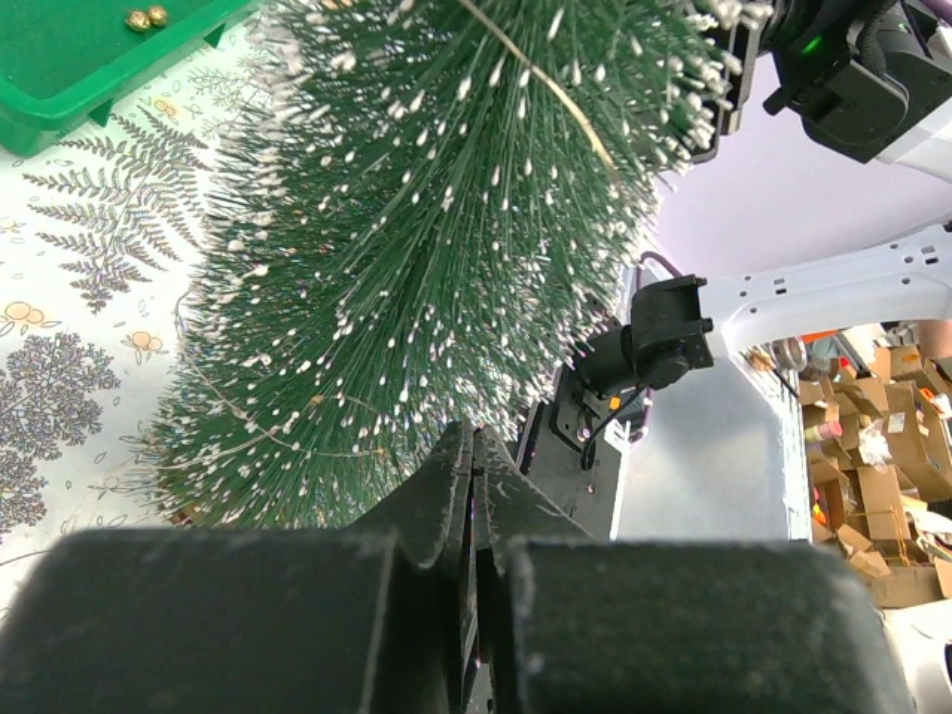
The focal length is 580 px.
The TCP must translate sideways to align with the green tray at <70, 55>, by 26.4 cm to the left.
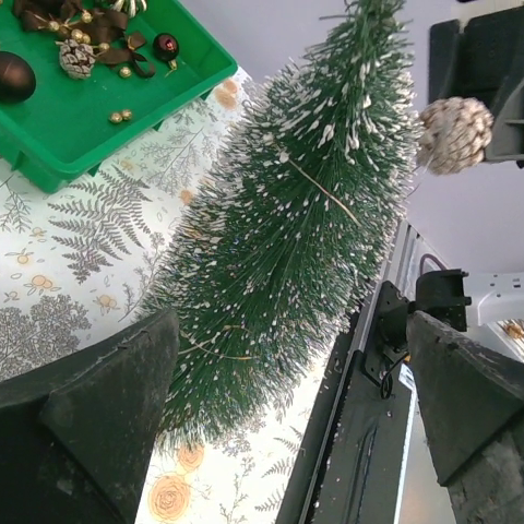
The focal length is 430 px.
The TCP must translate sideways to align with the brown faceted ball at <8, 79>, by 28.2 cm to the left.
